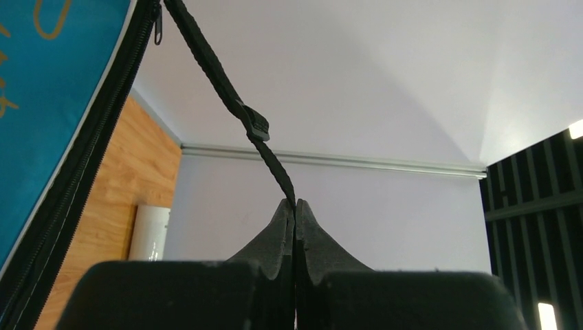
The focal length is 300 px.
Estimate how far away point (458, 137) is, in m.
0.74
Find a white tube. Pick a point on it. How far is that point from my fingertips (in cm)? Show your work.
Where the fingertips would meet: pixel (294, 202), depth ~ 14.9 cm
White tube: pixel (152, 216), depth ~ 60.4 cm
Forward = object depth - fingertip depth = 60.4 - 14.9 = 45.5 cm
Right of the fingertips ~ -29.2 cm
Down from the fingertips ~ 8.1 cm
Total distance = sqrt(forward**2 + right**2 + down**2) = sqrt(45.5**2 + (-29.2)**2 + 8.1**2) = 54.7 cm
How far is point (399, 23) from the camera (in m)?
0.40
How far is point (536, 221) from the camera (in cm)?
236.4
